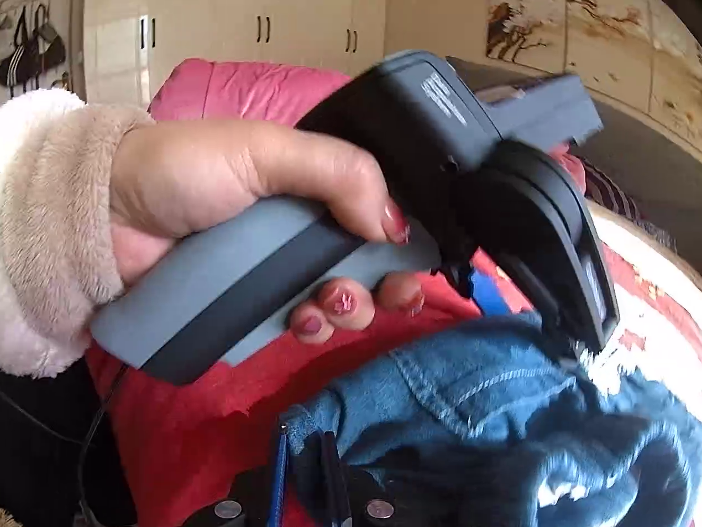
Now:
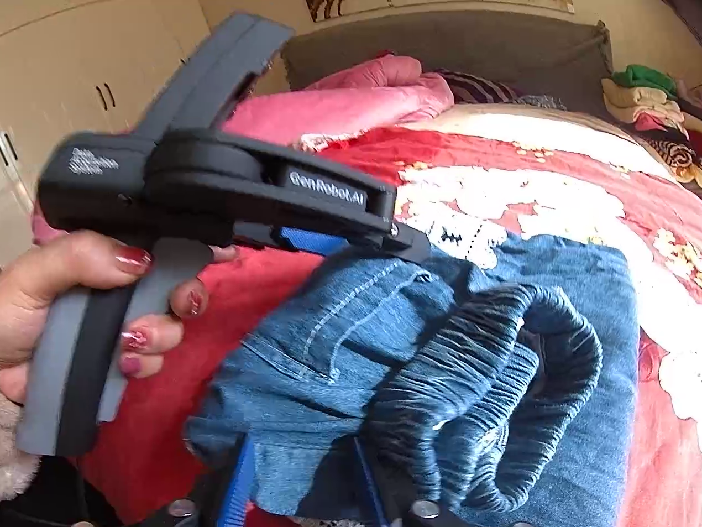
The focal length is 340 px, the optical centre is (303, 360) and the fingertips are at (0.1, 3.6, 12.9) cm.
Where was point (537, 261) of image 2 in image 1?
[650, 405]
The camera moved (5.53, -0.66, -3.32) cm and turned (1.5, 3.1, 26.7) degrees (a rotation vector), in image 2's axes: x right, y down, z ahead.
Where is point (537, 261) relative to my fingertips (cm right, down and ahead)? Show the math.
Same point in image 1: (650, 405)
Lens distortion: too large to triangulate
Depth by eye ~ 16.9 cm
Right of the camera ~ 14.7 cm
Down from the camera ~ -6.2 cm
Offset = (right, down, depth) - fingertips = (14.7, -6.2, 16.9) - (0.1, 3.6, 12.9) = (14.6, -9.8, 4.0) cm
Would the fingertips close on that exact spot? no
